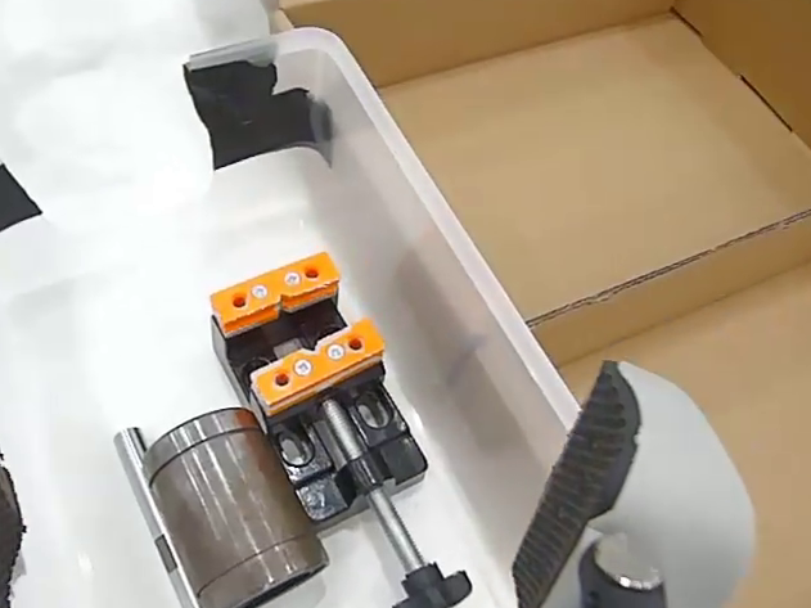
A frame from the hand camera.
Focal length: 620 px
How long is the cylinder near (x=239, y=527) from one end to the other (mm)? 72 mm.
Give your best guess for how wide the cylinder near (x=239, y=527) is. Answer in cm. 5.0 cm.
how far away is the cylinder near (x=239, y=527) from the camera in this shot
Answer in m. 0.225 m.
